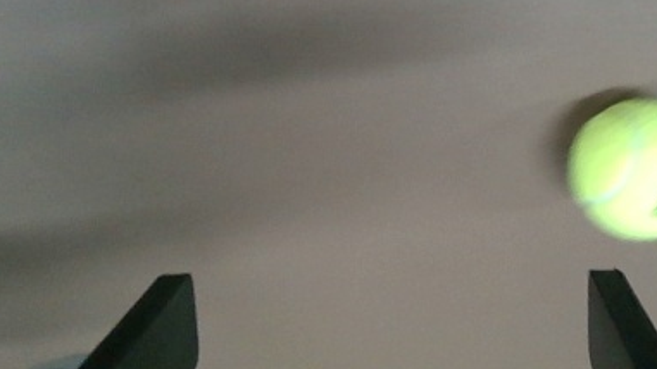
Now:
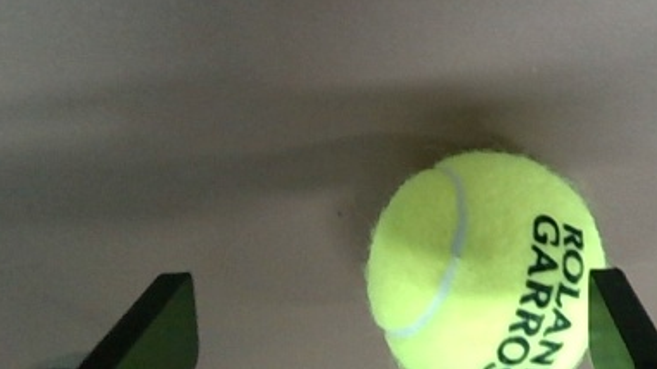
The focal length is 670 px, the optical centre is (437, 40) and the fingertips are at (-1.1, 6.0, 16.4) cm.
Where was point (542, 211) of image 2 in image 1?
out of view
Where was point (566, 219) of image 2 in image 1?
out of view
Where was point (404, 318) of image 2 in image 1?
[602, 190]
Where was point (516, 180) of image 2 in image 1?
out of view
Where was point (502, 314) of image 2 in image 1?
out of view
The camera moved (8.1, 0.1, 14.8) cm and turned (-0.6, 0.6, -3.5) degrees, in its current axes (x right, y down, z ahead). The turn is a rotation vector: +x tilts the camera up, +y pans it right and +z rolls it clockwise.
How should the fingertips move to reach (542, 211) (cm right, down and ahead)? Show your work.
In image 1: out of view, so can't triangulate
Estimated depth ≈ 17.6 cm
Right of the camera = (x - centre x) × depth / focal length = (542 - 437) × 17.6 / 670 = 2.8 cm
Down from the camera = (y - centre y) × depth / focal length = (211 - 40) × 17.6 / 670 = 4.5 cm
From the fingertips = (right, down, depth) - fingertips = (2.8, 4.5, 17.6) - (-1.1, 6.0, 16.4) = (3.9, -1.5, 1.2) cm
Between the fingers? maybe
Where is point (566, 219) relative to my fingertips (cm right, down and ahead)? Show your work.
In image 1: out of view, so can't triangulate
Estimated depth ≈ 18.0 cm
Right of the camera = (x - centre x) × depth / focal length = (566 - 437) × 18.0 / 670 = 3.5 cm
Down from the camera = (y - centre y) × depth / focal length = (219 - 40) × 18.0 / 670 = 4.8 cm
From the fingertips = (right, down, depth) - fingertips = (3.5, 4.8, 18.0) - (-1.1, 6.0, 16.4) = (4.6, -1.2, 1.6) cm
Between the fingers? no
